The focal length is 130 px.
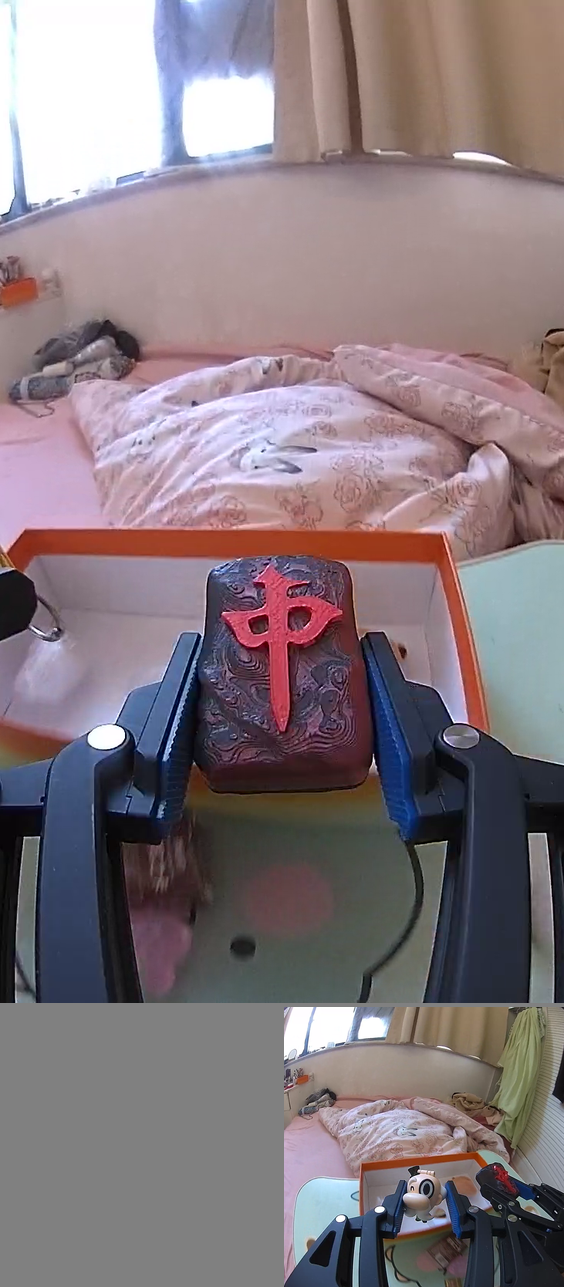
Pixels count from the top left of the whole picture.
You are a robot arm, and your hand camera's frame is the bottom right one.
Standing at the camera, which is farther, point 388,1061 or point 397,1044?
point 388,1061

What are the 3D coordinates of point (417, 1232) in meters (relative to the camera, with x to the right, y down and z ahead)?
(-0.008, 0.102, 0.134)

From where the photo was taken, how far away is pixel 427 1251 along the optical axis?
0.527ft

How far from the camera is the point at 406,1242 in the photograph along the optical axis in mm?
168

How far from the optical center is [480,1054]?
2.763 feet

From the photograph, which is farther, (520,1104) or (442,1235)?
(520,1104)

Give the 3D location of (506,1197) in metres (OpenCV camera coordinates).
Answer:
(0.086, 0.052, 0.112)

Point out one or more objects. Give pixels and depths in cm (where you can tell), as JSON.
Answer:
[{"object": "pink floral quilt", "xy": [392, 1134], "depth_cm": 41.5}, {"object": "brown packet", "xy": [446, 1252], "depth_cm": 14.6}, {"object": "small cartoon figurine", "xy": [423, 1196], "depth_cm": 8.9}, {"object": "white slatted wall", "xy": [554, 1127]}, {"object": "pale green table", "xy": [324, 1201], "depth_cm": 18.9}, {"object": "orange box", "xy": [382, 1165], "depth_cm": 22.2}]

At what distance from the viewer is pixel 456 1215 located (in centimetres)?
7.2

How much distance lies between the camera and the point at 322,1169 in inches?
19.26

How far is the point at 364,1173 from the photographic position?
0.712 ft

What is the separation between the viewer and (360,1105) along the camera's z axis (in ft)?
3.350

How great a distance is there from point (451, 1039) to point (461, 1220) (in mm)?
1177

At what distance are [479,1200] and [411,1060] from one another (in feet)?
3.787

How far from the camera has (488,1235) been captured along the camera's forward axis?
0.167ft

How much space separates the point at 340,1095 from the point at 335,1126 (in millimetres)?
657

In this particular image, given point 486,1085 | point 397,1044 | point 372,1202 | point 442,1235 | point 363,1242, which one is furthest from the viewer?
point 486,1085

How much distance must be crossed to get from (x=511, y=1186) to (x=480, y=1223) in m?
0.102
